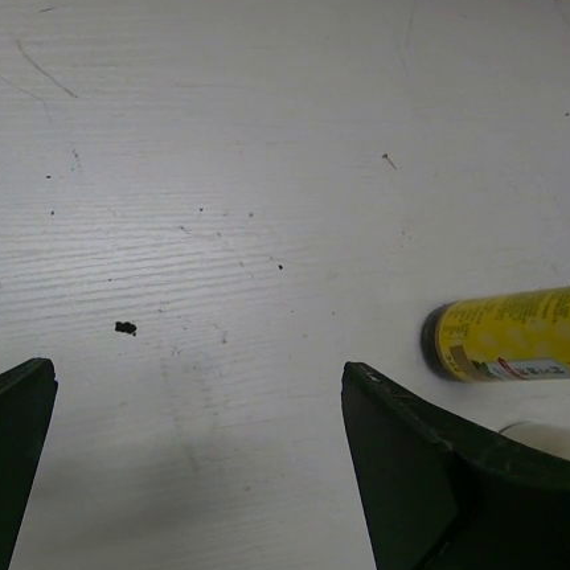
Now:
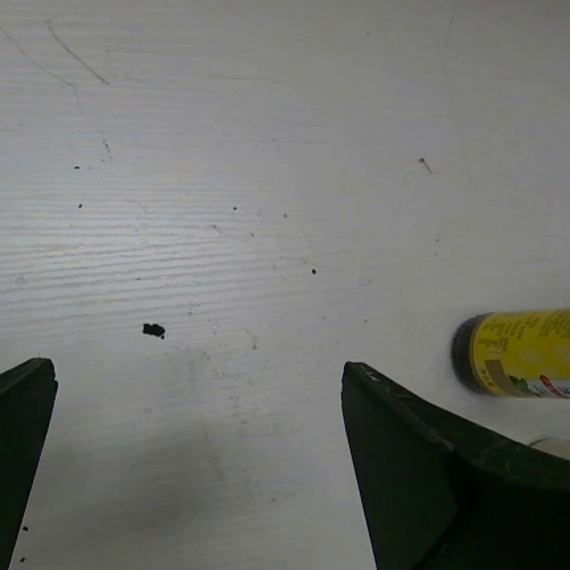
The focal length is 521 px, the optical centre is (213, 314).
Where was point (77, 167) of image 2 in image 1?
[48, 176]
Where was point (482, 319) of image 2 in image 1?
[447, 307]
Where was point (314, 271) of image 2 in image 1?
[280, 267]
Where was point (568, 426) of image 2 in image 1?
[541, 410]
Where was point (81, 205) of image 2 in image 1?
[53, 212]
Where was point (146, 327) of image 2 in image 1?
[118, 325]
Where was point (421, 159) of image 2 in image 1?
[384, 155]
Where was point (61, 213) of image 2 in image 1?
[34, 220]
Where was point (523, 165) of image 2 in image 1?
[487, 157]
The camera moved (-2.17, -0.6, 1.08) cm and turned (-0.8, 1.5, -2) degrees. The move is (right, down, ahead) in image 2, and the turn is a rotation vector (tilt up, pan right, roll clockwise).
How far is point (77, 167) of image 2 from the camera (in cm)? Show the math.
Same point in image 1: (48, 176)
Lens distortion: small
Without the rotation = (48, 176) rotated by (0.8, -1.5, 2) degrees = (37, 161)
Disparity in x = 37 - 77 = -40 px
Pixels from centre = 37 - 213 = -176 px
Depth = (focal length * move right - pixels from centre * move ahead) / disparity = (521 * (-2.17) - (-176) * 1.08) / (-40) = (-1130.57 - (-190.08)) / (-40) = -940.49 / (-40) = 23.5 cm
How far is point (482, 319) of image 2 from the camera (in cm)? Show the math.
Same point in image 1: (447, 307)
Lens distortion: small
Without the rotation = (447, 307) rotated by (0.8, -1.5, 2) degrees = (431, 308)
Disparity in x = 431 - 482 = -51 px
Pixels from centre = 431 - 213 = 218 px
Depth = (focal length * move right - pixels from centre * move ahead) / disparity = (521 * (-2.17) - 218 * 1.08) / (-51) = (-1130.57 - 235.44) / (-51) = -1366.01 / (-51) = 26.8 cm
